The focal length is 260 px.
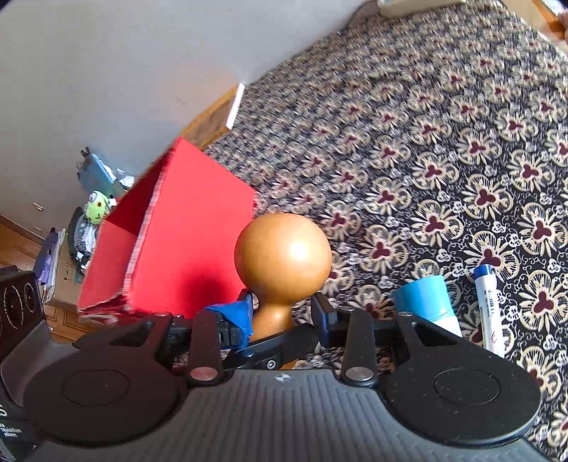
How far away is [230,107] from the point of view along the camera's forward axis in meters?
0.524

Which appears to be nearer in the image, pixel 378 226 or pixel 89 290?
pixel 378 226

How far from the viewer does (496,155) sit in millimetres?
156

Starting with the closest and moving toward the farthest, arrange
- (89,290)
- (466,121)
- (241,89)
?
1. (466,121)
2. (89,290)
3. (241,89)

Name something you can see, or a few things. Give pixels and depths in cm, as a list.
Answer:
- red box (191,231): 23.3 cm
- blue-capped can (422,298): 13.5 cm
- gourd (284,256): 11.1 cm
- white tube (488,302): 11.5 cm

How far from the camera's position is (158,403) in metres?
0.042

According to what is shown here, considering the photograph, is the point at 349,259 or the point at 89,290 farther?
the point at 89,290

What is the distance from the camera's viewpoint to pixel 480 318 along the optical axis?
0.126 meters

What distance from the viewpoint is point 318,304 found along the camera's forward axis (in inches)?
4.45

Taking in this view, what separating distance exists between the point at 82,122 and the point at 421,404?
3.342 feet

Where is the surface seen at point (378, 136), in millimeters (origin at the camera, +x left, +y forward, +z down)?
(-96, 246, -97)

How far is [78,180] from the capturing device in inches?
35.52

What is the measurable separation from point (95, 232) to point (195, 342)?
1.085 metres

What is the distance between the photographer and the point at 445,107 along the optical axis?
0.203 meters

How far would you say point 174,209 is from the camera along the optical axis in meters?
0.223

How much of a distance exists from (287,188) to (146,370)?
269mm

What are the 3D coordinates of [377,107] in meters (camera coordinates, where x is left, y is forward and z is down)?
(-0.105, 0.263, -0.140)

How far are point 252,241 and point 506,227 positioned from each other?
16.8cm
